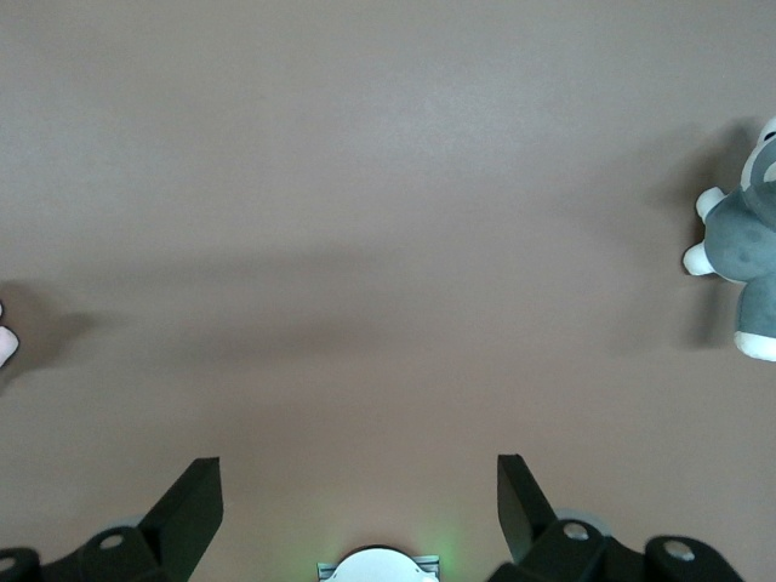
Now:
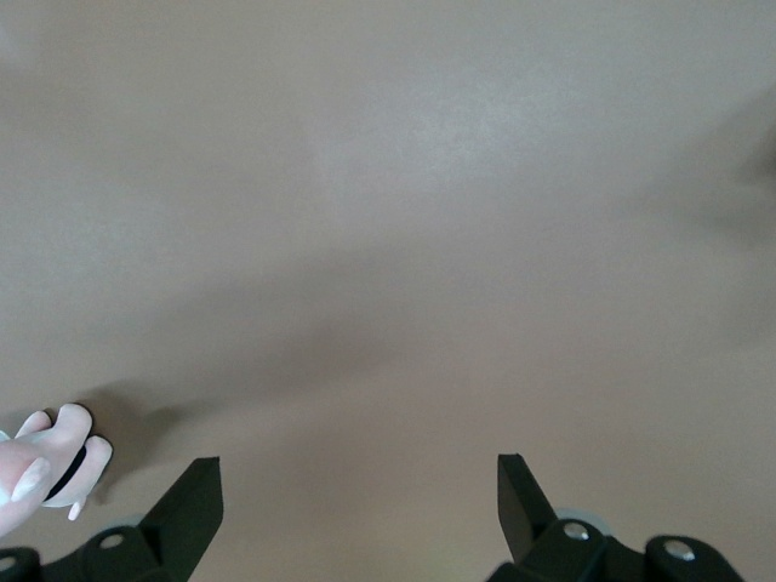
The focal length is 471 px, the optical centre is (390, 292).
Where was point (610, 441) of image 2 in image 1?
[493, 419]
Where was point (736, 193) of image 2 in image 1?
[641, 213]
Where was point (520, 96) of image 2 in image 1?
[466, 83]
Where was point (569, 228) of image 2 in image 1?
[489, 215]
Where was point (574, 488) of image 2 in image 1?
[453, 456]
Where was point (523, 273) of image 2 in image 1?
[440, 248]
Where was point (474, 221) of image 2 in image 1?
[404, 191]
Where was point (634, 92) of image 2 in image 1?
[568, 102]
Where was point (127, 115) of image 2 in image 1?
[87, 18]
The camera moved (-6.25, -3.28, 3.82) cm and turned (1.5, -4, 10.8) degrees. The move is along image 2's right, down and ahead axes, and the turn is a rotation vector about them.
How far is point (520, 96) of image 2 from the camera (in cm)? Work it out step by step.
In image 1: (466, 83)
Lens distortion: small
Corrected for the turn = (466, 83) rotated by (-1.5, 4, -10.8) degrees = (459, 82)
Disparity in x = 459 − 520 = -61 px
Pixels from centre = 459 − 390 = 69 px
Depth = (focal length × move right − pixels from centre × move ahead) ÷ disparity = (471 × (-6.25) − 69 × 3.82) ÷ (-61) = (-2943.75 − 263.58) ÷ (-61) = -3207.33 ÷ (-61) = 52.6 cm
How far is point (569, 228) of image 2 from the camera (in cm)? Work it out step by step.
In image 1: (489, 215)
Lens distortion: small
Corrected for the turn = (489, 215) rotated by (-1.5, 4, -10.8) degrees = (508, 206)
Disparity in x = 508 − 569 = -61 px
Pixels from centre = 508 − 390 = 118 px
Depth = (focal length × move right − pixels from centre × move ahead) ÷ disparity = (471 × (-6.25) − 118 × 3.82) ÷ (-61) = (-2943.75 − 450.76) ÷ (-61) = -3394.51 ÷ (-61) = 55.6 cm
